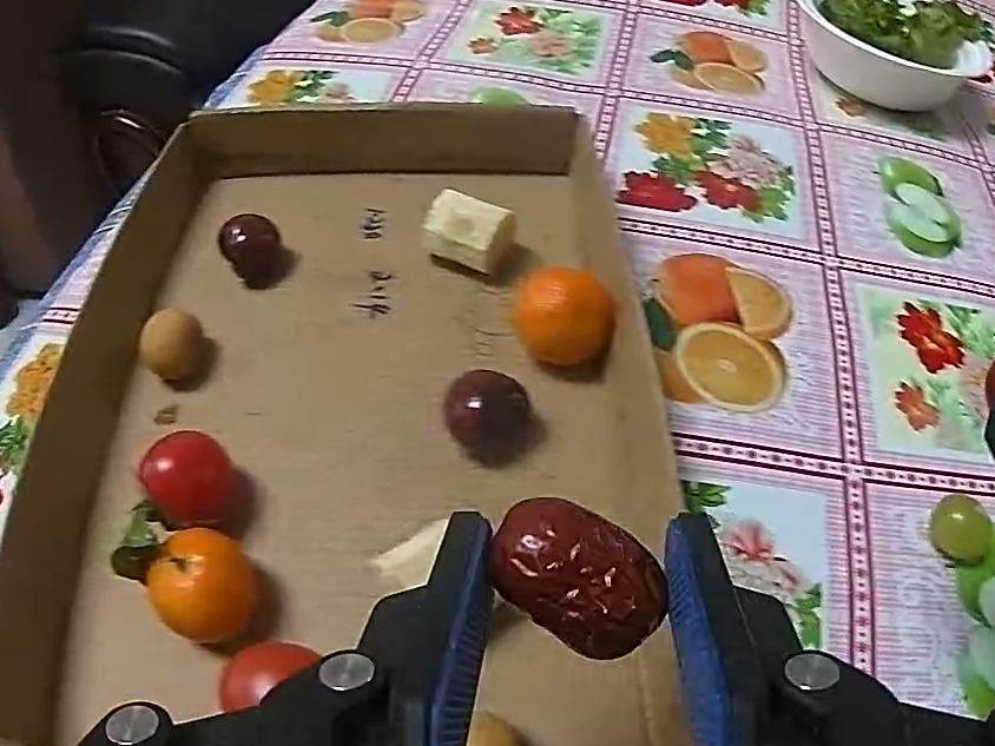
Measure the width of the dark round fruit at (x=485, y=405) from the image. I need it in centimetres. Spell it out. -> three centimetres
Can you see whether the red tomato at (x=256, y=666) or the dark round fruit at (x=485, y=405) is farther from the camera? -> the dark round fruit
